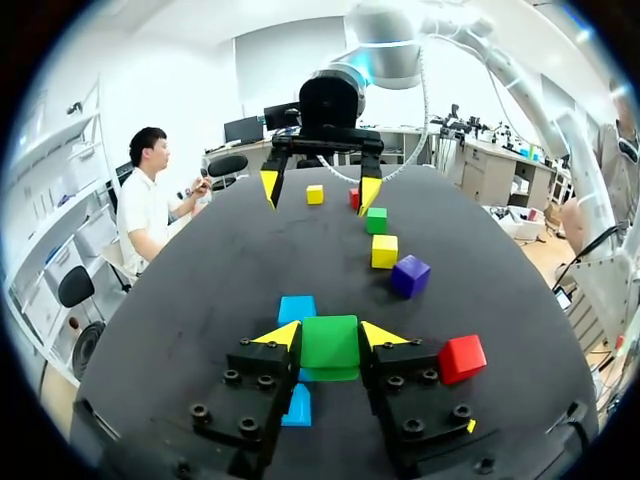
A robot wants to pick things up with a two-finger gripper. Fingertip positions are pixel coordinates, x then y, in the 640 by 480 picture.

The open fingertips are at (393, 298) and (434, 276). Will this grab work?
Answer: Yes

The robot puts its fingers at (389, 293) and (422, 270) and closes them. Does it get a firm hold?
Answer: Yes

